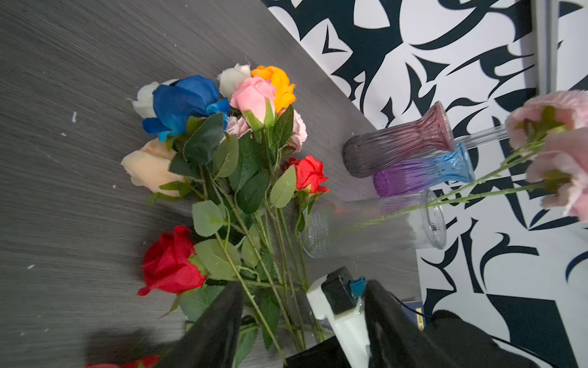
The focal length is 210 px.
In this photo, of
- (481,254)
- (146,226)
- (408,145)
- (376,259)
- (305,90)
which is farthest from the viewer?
(481,254)

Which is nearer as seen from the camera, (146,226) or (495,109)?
(146,226)

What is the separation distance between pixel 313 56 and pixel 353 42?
4.14 inches

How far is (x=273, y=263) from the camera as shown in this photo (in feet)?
0.958

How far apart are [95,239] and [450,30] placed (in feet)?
2.342

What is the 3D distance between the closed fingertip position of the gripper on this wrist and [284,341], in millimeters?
255

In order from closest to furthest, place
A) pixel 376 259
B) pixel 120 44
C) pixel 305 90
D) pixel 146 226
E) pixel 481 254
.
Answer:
pixel 146 226, pixel 120 44, pixel 305 90, pixel 376 259, pixel 481 254

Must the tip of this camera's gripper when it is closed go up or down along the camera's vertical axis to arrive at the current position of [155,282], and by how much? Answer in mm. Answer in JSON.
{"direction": "down", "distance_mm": 35}

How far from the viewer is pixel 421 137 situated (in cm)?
40.8

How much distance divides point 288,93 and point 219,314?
0.291 m

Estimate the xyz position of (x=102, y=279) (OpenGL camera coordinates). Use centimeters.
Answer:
(-17.4, -8.4, -17.9)

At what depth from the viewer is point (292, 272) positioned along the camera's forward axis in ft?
1.063

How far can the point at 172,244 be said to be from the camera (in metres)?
0.185

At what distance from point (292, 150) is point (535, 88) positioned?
73.3 cm

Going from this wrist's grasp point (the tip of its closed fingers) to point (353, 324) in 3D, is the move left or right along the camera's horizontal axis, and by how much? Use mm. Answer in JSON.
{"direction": "right", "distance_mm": 52}

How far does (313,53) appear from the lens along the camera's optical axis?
0.550m

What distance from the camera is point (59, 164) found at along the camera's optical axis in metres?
0.177

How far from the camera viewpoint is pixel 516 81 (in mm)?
568

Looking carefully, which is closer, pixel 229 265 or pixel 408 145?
pixel 229 265

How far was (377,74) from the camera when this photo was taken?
59.3 centimetres

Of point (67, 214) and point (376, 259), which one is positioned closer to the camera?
point (67, 214)

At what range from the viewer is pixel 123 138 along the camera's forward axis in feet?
0.695

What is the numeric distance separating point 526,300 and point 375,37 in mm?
761

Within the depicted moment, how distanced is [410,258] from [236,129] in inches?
26.65

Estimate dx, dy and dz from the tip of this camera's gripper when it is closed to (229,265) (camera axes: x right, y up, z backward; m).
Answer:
(-0.074, -0.035, -0.118)

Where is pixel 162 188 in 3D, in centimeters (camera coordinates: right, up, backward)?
(-13.3, -1.1, -19.5)

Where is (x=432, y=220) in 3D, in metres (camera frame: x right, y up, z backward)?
(0.155, -0.049, -0.244)
